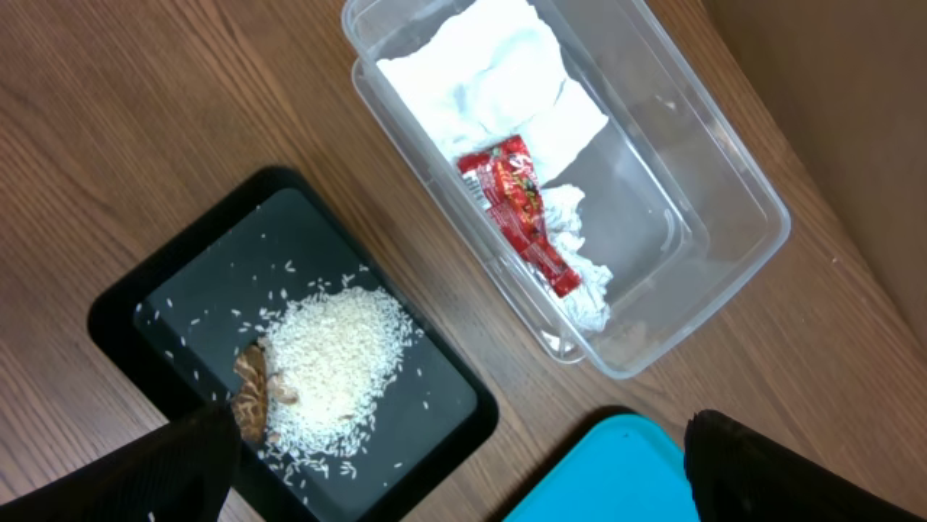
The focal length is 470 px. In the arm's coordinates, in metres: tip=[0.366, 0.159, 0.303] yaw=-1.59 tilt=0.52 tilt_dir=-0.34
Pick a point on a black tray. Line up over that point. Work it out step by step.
Black tray: at (217, 270)
Where the gripper would land: (398, 316)
Gap right in the picture ≈ -0.145 m
Gap up in the picture ≈ 0.036 m
Picture right, in the arm's axes = (cos(yaw), sin(yaw)) = (cos(-1.59), sin(-1.59)) = (-0.019, -1.000)
Picture up, in the arm's axes = (-sin(yaw), cos(yaw)) = (1.000, -0.019)
Move = gap right × picture right + gap up × picture up = -0.145 × (-0.019, -1.000) + 0.036 × (1.000, -0.019) = (0.039, 0.144) m
New position = tip + move = (0.366, 0.159) + (0.039, 0.144) = (0.405, 0.303) m
Distance to move = √(0.039² + 0.144²) = 0.149 m
Lined up before the move (within 0.02 m)? 0.149 ≥ 0.02, so no
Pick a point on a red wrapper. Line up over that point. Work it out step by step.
Red wrapper: at (497, 171)
Where the gripper would land: (398, 316)
Gap right in the picture ≈ 0.075 m
Gap up in the picture ≈ 0.117 m
Picture right, in the arm's axes = (cos(yaw), sin(yaw)) = (cos(-1.59), sin(-1.59)) = (-0.019, -1.000)
Picture up, in the arm's axes = (-sin(yaw), cos(yaw)) = (1.000, -0.019)
Move = gap right × picture right + gap up × picture up = 0.075 × (-0.019, -1.000) + 0.117 × (1.000, -0.019) = (0.116, -0.077) m
New position = tip + move = (0.366, 0.159) + (0.116, -0.077) = (0.482, 0.082) m
Distance to move = √(0.116² + (-0.077)²) = 0.139 m
Lined up before the move (within 0.02 m)? 0.139 ≥ 0.02, so no
